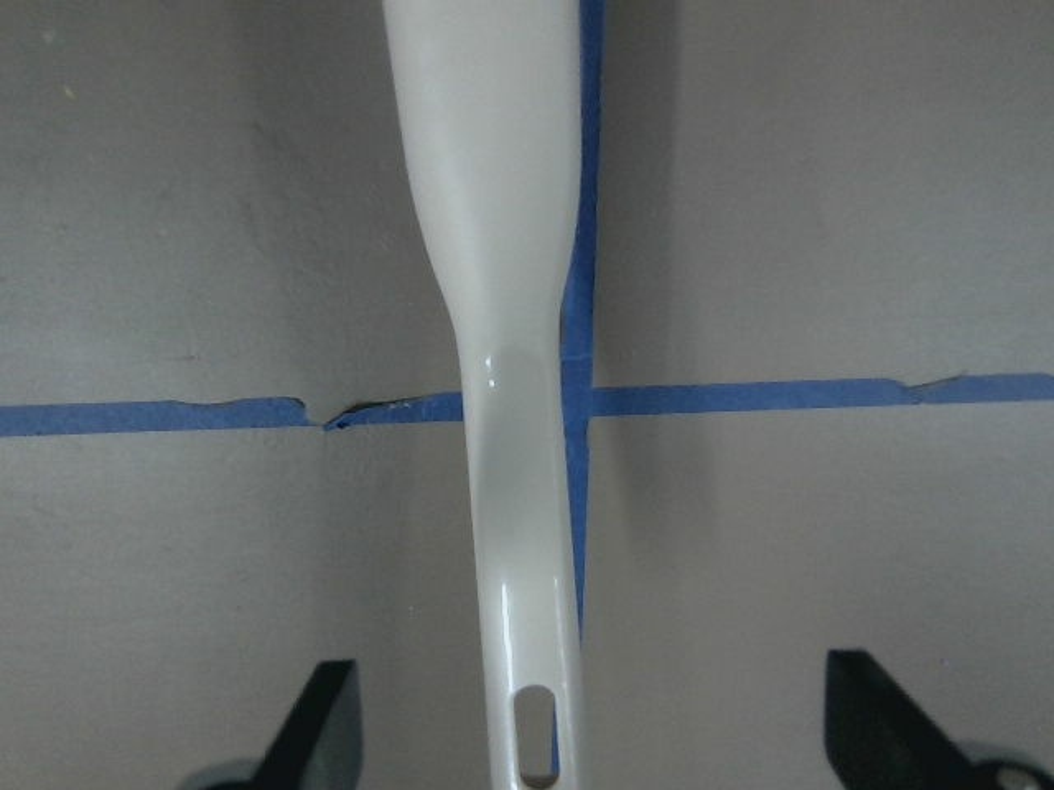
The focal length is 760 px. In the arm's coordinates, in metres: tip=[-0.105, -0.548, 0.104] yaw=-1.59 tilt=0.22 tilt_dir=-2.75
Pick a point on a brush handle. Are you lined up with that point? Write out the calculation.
Brush handle: at (485, 69)
Where the gripper would land: (574, 621)
Gap right in the picture ≈ -0.015 m
Gap up in the picture ≈ 0.121 m
Picture right, in the arm's axes = (cos(yaw), sin(yaw)) = (cos(-1.59), sin(-1.59)) = (-0.019, -1.000)
Picture up, in the arm's axes = (-sin(yaw), cos(yaw)) = (1.000, -0.019)
Move = gap right × picture right + gap up × picture up = -0.015 × (-0.019, -1.000) + 0.121 × (1.000, -0.019) = (0.121, 0.013) m
New position = tip + move = (-0.105, -0.548) + (0.121, 0.013) = (0.016, -0.535) m
Distance to move = √(0.121² + 0.013²) = 0.122 m
Lined up (within 0.02 m)? 0.122 ≥ 0.02, so no
